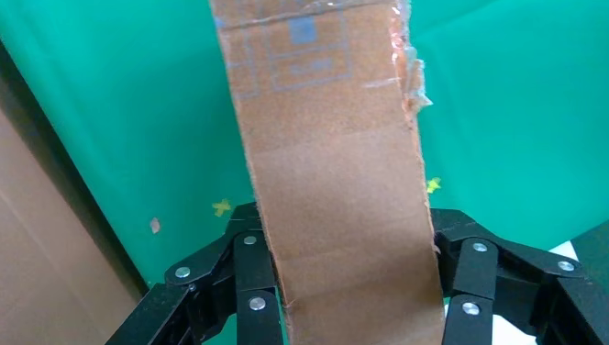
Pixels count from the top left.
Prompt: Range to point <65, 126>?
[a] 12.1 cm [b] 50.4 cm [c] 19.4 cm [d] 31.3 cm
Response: d

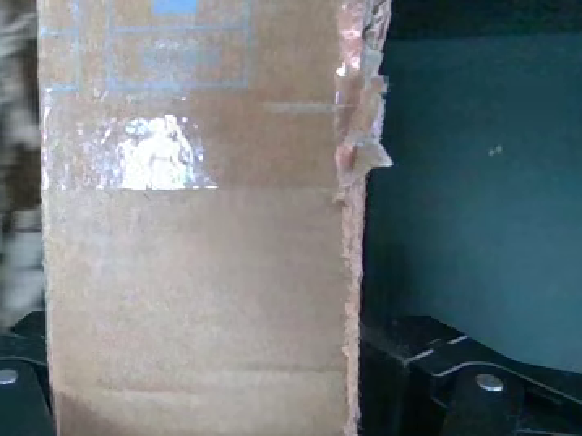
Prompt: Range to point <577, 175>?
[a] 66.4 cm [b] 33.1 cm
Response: b

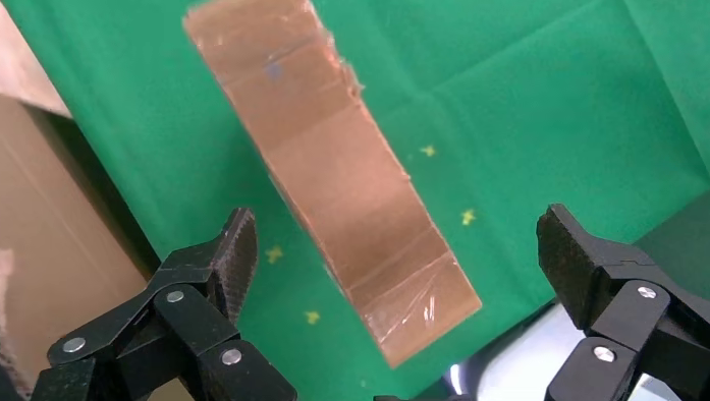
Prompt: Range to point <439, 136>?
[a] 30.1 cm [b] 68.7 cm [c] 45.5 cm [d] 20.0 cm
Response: c

